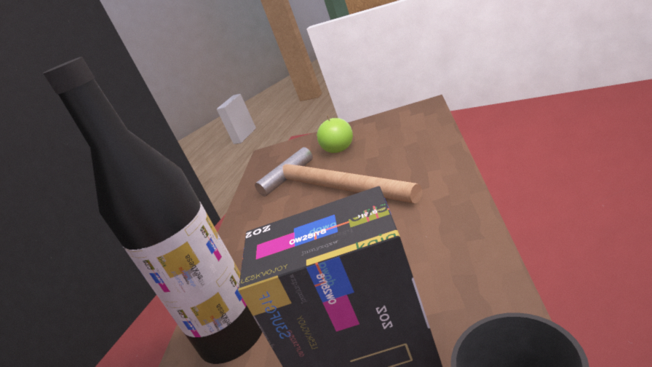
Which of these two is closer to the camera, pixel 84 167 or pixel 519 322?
pixel 519 322

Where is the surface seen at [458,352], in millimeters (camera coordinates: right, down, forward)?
(76, 97, 262)

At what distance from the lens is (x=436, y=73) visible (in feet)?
3.23

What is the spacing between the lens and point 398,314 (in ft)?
0.95

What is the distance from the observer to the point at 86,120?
349 mm

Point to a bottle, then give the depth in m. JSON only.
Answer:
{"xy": [159, 223], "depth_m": 0.373}

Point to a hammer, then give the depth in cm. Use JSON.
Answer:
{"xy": [335, 179], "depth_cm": 64.8}

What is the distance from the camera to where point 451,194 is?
560 mm

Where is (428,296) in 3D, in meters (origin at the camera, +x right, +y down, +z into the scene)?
(0.097, 0.107, 0.433)

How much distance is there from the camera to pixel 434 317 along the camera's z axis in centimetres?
40.9

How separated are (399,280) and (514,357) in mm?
87

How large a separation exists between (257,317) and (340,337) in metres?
0.06

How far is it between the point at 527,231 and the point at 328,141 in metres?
0.36

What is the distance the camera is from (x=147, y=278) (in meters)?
0.41

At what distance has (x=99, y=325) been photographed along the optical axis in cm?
85.0

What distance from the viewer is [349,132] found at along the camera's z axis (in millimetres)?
750

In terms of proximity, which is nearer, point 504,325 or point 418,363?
point 504,325

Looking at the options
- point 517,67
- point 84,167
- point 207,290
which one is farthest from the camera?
point 517,67

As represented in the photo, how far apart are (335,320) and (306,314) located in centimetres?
2.0
